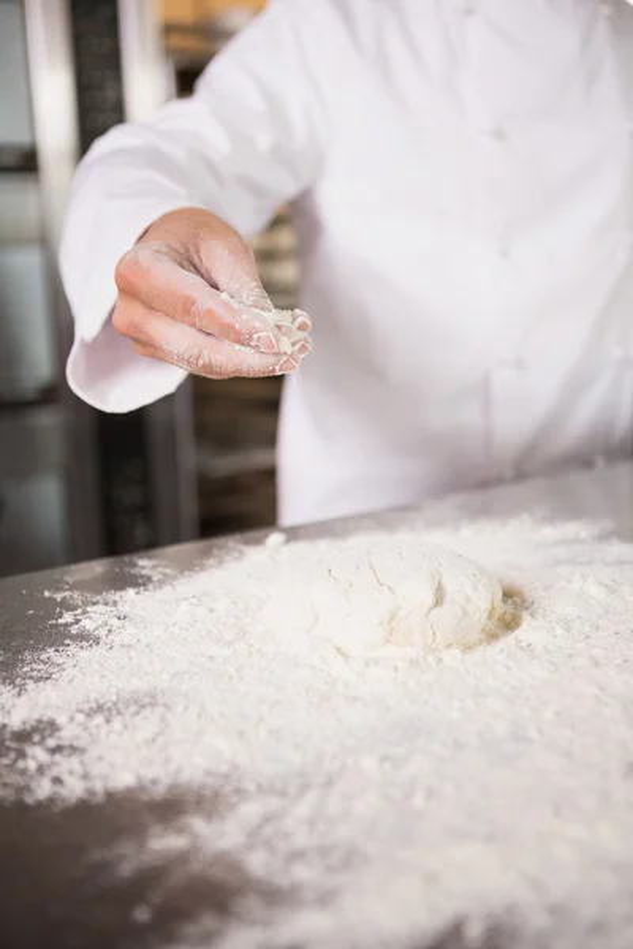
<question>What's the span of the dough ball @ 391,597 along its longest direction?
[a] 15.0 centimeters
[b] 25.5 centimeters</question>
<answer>a</answer>
